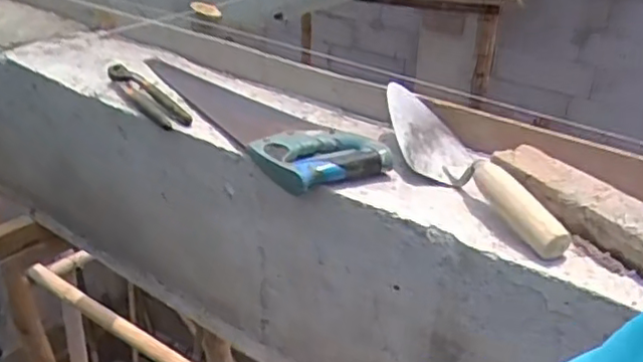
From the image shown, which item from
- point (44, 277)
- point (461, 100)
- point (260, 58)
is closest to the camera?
point (461, 100)

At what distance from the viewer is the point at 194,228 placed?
35.86 inches

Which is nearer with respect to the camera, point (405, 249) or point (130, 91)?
point (405, 249)

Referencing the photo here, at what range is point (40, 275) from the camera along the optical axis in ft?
7.722

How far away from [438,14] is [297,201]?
2034 millimetres

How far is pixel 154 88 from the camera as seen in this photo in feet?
3.002

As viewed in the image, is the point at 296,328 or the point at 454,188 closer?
the point at 454,188

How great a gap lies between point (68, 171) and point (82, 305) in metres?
1.404

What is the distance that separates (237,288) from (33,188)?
526mm

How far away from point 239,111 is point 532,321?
18.26 inches

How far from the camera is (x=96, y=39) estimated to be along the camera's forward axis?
1126 mm

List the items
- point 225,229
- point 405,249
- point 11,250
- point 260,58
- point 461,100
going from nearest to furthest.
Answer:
point 405,249, point 461,100, point 225,229, point 260,58, point 11,250

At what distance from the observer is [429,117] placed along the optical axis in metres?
0.791

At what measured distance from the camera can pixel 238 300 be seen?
90.9cm

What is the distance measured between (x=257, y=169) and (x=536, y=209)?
31.2cm

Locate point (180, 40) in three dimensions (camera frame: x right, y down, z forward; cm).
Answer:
(-23.1, -22.9, 106.0)

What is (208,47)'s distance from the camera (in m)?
1.022

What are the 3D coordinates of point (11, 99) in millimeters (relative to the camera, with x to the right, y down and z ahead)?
(-521, -138, 1087)

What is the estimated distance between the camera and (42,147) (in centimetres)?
108.3

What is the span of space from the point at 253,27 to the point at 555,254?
75.65 inches

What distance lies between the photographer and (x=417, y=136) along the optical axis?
75.7 centimetres

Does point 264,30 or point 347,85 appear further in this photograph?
point 264,30

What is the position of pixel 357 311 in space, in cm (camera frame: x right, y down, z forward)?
(4.2, 15.3, 76.1)
